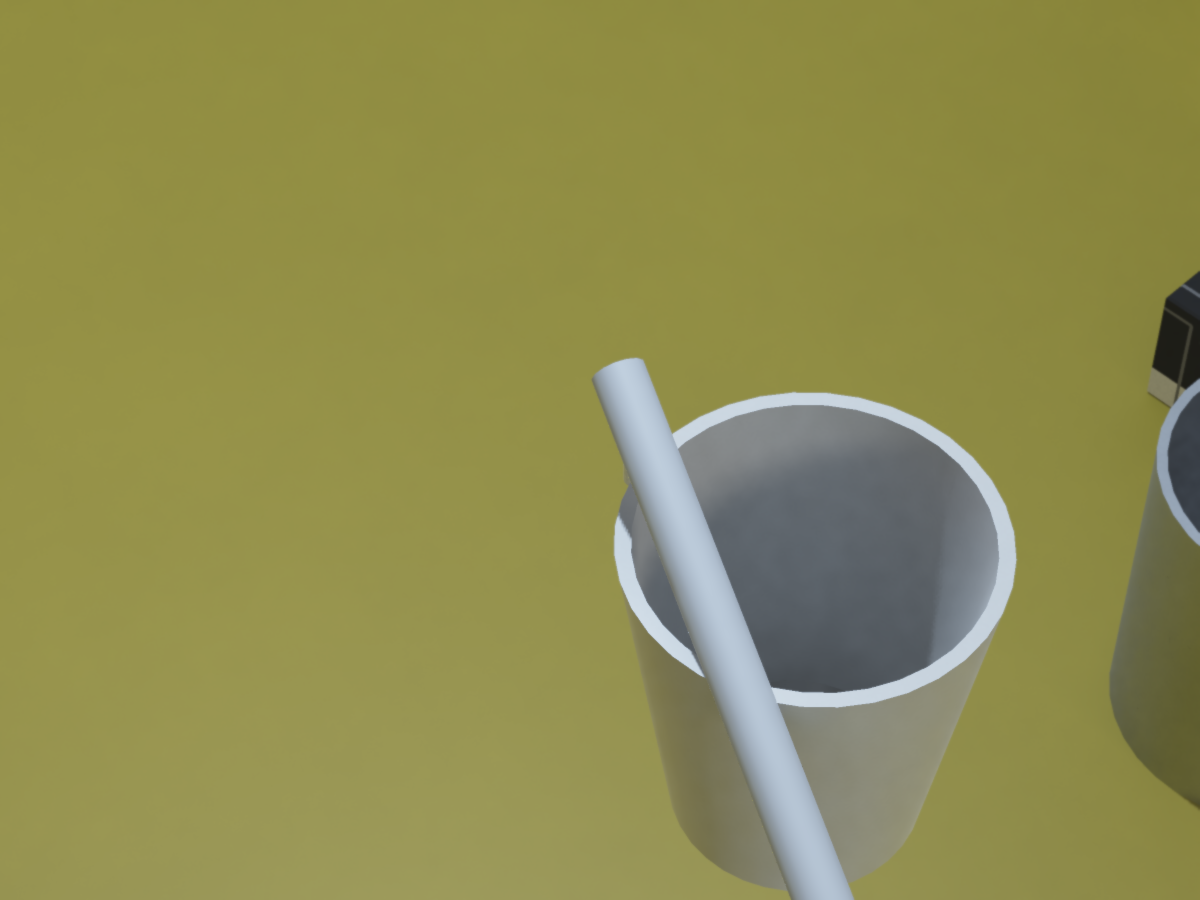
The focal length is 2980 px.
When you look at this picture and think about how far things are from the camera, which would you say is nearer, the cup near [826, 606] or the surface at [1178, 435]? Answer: cup near [826, 606]
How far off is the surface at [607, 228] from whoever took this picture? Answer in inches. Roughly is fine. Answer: 41
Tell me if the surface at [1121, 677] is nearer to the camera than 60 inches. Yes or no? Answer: Yes.
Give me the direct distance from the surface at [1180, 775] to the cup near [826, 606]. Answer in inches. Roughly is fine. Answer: 13
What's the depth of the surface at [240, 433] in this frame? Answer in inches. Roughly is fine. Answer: 38
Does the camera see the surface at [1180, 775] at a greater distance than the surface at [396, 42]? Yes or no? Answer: No.
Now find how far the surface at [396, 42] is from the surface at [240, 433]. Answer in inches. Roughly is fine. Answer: 8
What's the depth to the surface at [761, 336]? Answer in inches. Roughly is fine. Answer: 39
